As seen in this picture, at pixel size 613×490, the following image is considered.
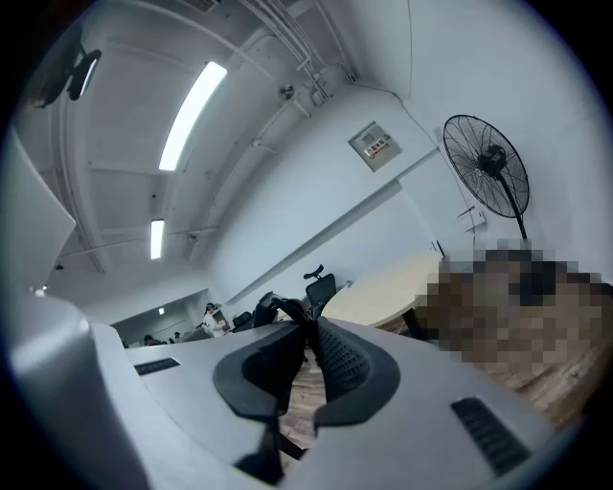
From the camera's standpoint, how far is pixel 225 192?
2.587 meters

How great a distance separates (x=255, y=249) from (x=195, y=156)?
203.4 centimetres

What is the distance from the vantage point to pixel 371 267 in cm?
200.7

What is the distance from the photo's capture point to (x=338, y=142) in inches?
72.00

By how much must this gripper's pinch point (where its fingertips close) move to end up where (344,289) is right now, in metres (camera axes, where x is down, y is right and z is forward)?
(0.407, 0.387, 1.412)

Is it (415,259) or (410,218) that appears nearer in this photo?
(415,259)

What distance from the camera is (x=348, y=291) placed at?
1.382 metres

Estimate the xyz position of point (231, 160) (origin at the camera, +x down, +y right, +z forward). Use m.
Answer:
(-1.537, -1.376, 2.144)

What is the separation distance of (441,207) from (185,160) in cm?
372.9

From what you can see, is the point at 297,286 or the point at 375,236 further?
the point at 297,286

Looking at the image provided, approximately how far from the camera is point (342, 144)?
181.4 cm

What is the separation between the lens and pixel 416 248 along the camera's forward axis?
66.22 inches

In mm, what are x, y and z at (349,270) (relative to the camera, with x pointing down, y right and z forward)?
(355, 610, 2164)

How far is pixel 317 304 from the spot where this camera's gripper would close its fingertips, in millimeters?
1769

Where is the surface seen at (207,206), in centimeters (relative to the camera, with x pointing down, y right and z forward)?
(-91.8, -227.4, 277.4)

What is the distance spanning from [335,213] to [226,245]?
2.874m

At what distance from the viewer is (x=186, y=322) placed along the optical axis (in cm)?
320.9

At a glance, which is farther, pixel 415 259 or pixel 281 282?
pixel 281 282

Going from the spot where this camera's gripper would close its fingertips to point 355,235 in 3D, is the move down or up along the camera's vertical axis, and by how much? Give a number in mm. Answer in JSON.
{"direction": "up", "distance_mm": 218}

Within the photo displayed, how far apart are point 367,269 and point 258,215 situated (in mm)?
2197

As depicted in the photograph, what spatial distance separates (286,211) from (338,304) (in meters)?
1.783

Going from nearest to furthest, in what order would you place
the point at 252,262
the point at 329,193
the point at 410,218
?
1. the point at 410,218
2. the point at 329,193
3. the point at 252,262

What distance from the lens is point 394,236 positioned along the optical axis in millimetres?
1796

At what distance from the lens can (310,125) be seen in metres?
1.953

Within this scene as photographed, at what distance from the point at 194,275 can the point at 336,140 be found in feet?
15.426

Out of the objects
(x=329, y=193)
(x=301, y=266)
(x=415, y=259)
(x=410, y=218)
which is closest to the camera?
(x=415, y=259)

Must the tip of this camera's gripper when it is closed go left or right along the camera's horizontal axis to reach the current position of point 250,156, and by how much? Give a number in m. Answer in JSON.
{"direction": "left", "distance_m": 1.027}
